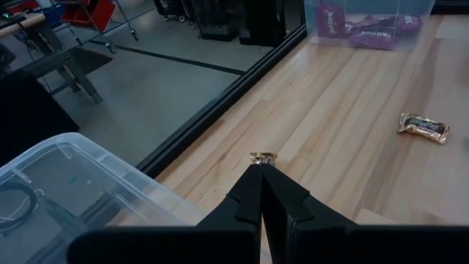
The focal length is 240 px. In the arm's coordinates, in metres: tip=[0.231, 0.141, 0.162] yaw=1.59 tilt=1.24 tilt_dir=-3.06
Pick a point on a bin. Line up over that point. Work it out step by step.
Bin: pixel (74, 191)
Going straight down, the gripper lands: below the picture
Gap right in the picture ≈ -0.189 m
Gap up in the picture ≈ 0.072 m
Picture right, in the arm's axes = (cos(yaw), sin(yaw)) = (cos(1.59), sin(1.59)) = (-0.019, 1.000)
Picture up, in the arm's axes = (-sin(yaw), cos(yaw)) = (-1.000, -0.019)
Move = gap right × picture right + gap up × picture up = -0.189 × (-0.019, 1.000) + 0.072 × (-1.000, -0.019) = (-0.068, -0.190) m
Target = tip + move = (0.231, 0.141) + (-0.068, -0.190) = (0.163, -0.049) m
Length of the move = √((-0.068)² + (-0.190)²) = 0.202 m
Already lined up (within 0.02 m)? 0.202 ≥ 0.02, so no
